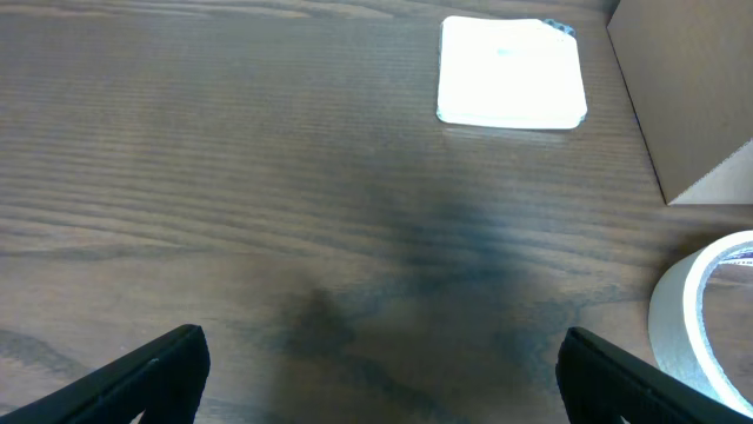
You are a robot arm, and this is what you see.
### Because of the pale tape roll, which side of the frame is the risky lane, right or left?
Right.

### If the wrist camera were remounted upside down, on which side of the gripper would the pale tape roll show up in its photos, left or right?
Left.

